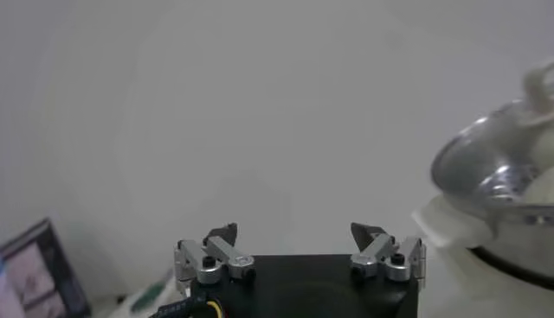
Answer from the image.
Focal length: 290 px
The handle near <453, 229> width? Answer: 3.9 cm
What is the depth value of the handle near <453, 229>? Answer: 25.3 cm
